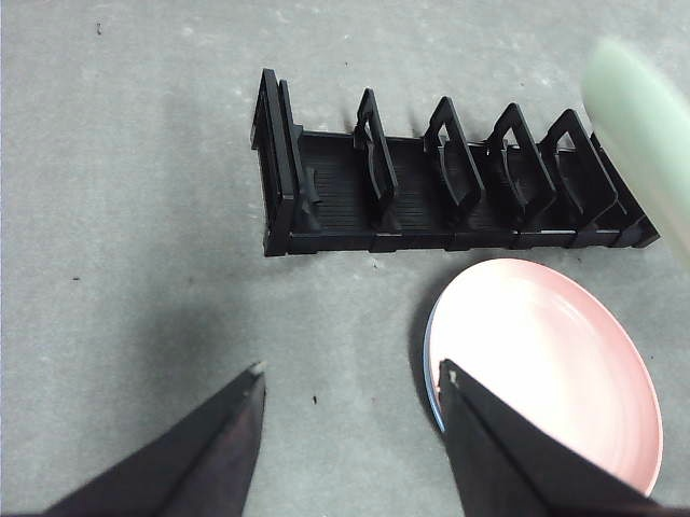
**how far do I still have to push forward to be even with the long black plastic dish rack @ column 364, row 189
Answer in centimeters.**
32.0 centimetres

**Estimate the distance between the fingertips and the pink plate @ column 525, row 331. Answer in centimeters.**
32.8 centimetres

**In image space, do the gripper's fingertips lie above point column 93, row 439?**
yes

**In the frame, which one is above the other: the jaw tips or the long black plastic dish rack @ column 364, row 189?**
the long black plastic dish rack @ column 364, row 189

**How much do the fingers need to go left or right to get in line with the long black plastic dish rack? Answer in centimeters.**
right: 0.9 centimetres

